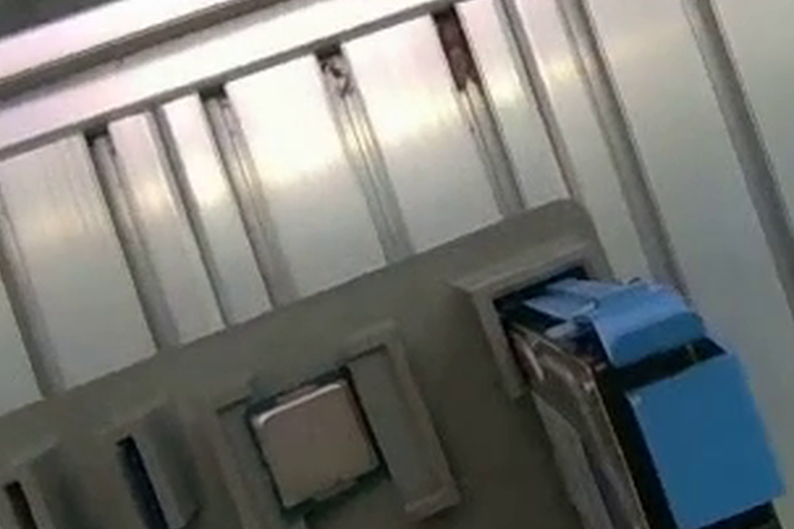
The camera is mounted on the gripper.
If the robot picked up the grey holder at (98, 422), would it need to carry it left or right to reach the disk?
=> right
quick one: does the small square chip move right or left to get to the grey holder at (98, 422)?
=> left
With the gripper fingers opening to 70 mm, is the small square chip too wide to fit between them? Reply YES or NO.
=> NO
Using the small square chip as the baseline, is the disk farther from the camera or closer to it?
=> closer
